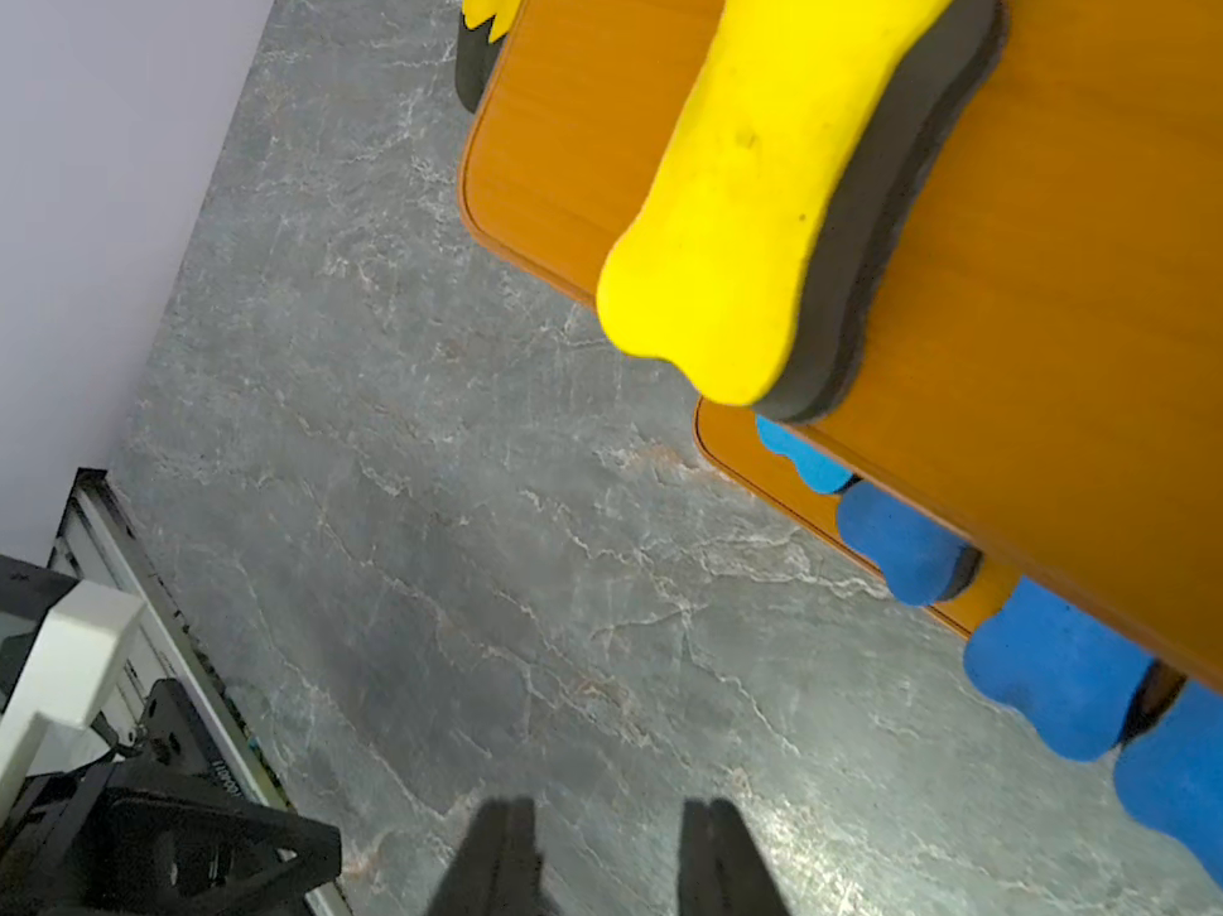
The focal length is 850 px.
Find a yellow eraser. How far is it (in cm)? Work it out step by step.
Pixel: (856, 38)
Edge pixels: (690, 92), (917, 186)
Apparent span = sqrt((917 - 690)^2 + (186 - 92)^2) = 246 px
True span ≈ 3.7 cm
Depth = focal length * true span / apparent span = 850 * 3.7 / 246 = 12.8 cm
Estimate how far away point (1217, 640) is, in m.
0.099
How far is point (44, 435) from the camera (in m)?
0.614
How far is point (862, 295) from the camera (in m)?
0.129
